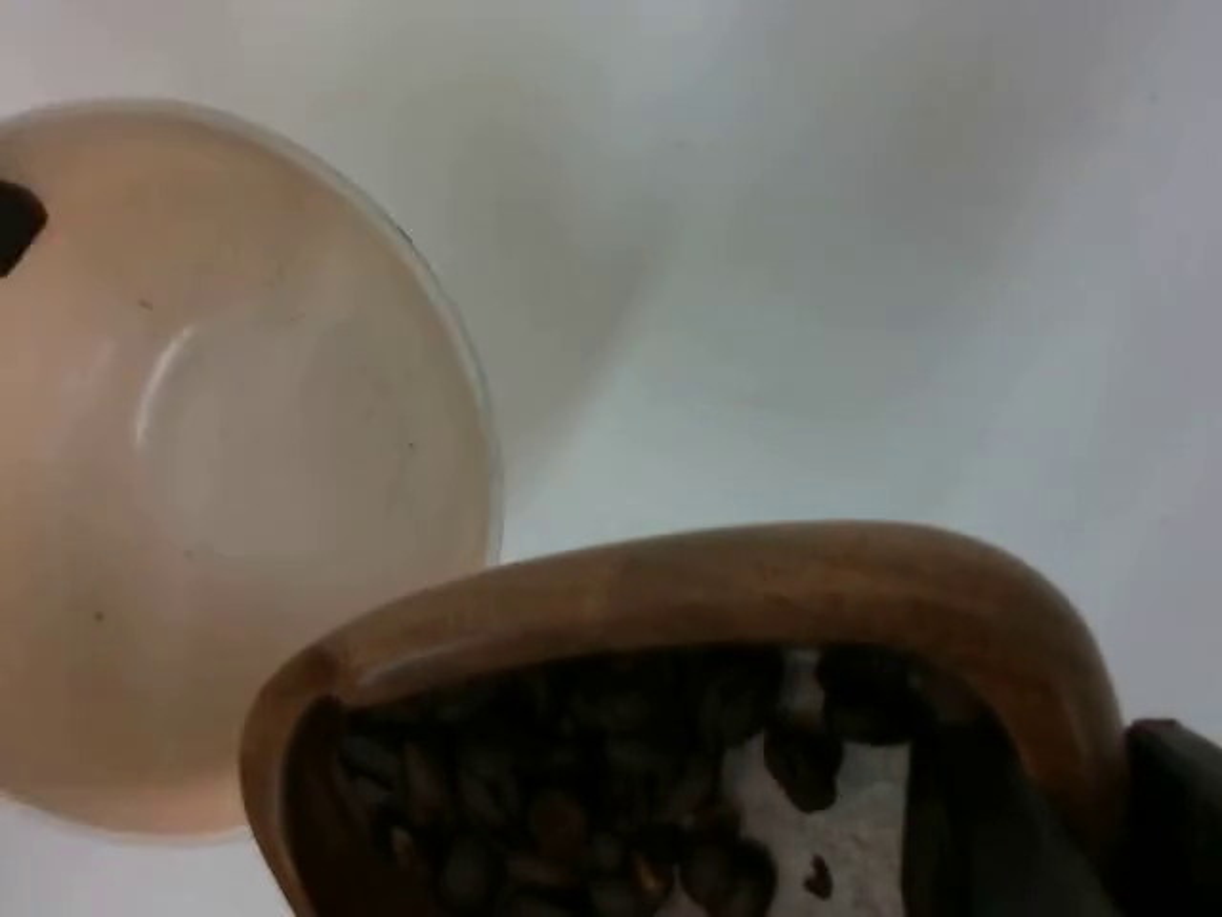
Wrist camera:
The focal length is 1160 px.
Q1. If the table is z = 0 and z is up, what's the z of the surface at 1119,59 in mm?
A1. It's 0mm up.

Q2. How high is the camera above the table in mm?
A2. The camera is at 342mm.

